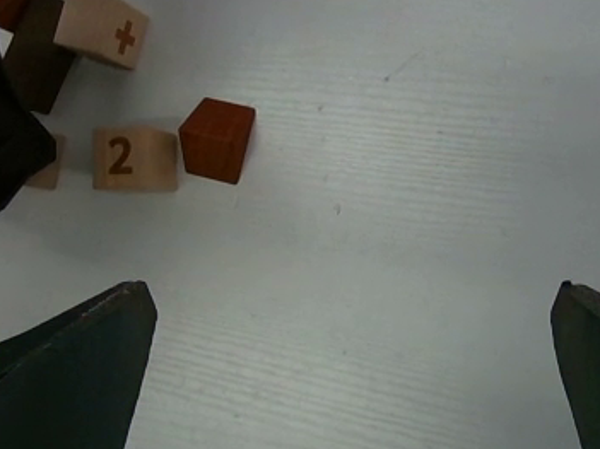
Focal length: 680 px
Operator: In which direction, left or right, would the numbered cube at 135,156 need to slide to be horizontally centred in this wrist-camera image?
Robot: right
Operator: Hey, the gripper's getting a bit close to the red-brown cube at 214,137 — which way should it scoot sideways to back off?
Robot: right
